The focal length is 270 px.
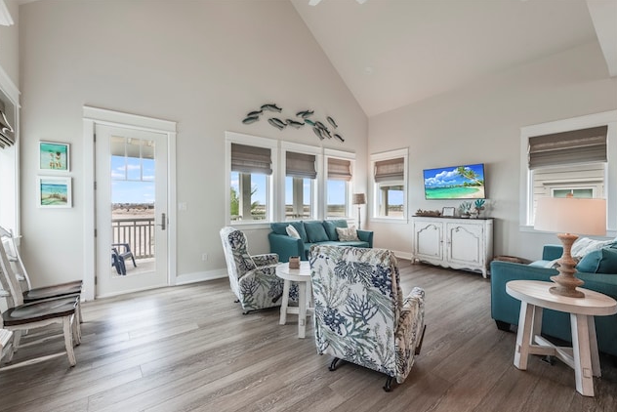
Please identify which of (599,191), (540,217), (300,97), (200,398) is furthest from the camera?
(300,97)

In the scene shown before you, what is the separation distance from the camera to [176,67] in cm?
419

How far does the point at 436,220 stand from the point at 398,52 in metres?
3.33

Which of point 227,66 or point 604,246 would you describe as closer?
point 604,246

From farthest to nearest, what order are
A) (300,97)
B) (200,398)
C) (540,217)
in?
1. (300,97)
2. (540,217)
3. (200,398)

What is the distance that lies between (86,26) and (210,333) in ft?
13.4

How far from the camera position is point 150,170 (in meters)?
4.02

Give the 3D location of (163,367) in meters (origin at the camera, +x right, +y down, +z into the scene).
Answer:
(-1.12, 1.25, 2.12)

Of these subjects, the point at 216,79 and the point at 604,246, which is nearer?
the point at 604,246

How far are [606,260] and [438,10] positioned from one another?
4166mm

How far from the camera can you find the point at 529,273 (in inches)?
96.5

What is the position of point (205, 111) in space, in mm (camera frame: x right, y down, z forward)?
(-1694, -1549, 4491)

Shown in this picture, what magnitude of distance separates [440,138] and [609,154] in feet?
8.02

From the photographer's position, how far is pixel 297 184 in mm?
5885

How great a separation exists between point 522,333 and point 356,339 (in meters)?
1.34

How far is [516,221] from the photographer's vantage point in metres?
4.69

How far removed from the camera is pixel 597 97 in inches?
156

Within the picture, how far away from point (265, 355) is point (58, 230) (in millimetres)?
3088

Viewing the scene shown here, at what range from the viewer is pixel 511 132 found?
4.76 meters

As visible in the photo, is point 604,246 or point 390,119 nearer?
point 604,246

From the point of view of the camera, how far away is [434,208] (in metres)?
5.73

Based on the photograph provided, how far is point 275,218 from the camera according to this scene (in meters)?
5.41

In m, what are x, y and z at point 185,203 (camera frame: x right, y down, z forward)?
(-1.93, -0.04, 4.31)
